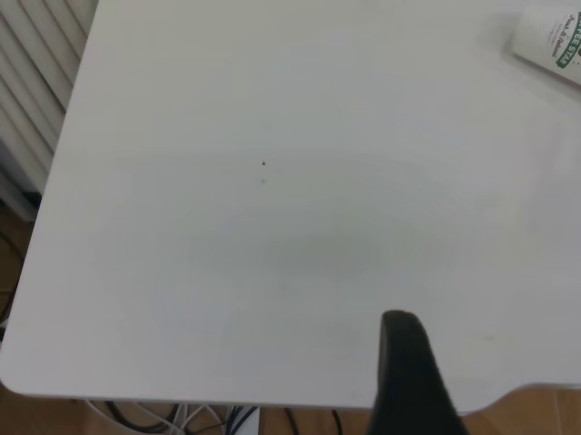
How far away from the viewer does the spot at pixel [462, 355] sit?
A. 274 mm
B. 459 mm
B
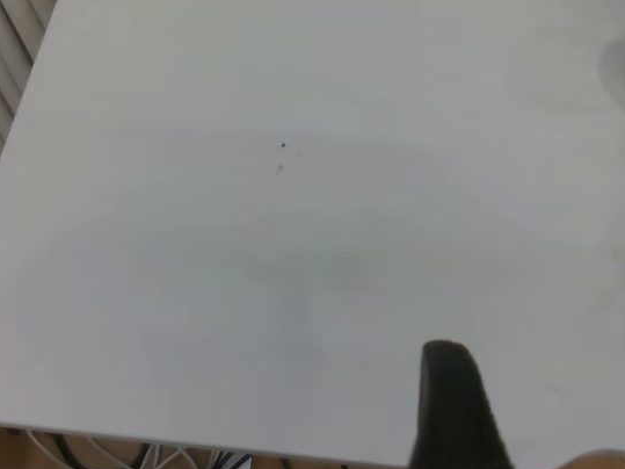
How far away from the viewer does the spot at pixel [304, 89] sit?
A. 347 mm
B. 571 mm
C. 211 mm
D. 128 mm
B
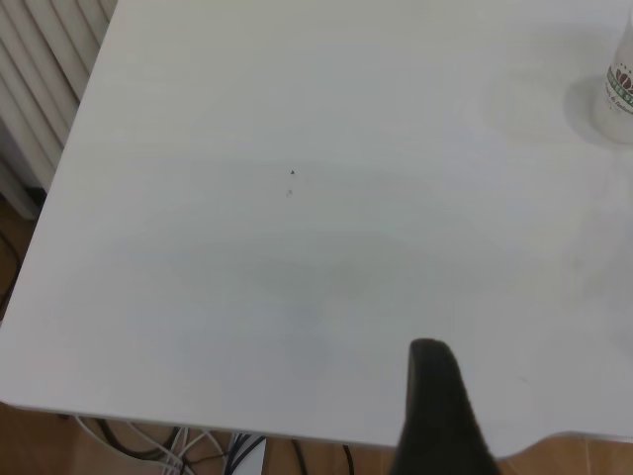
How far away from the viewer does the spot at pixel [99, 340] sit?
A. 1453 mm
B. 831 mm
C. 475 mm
C
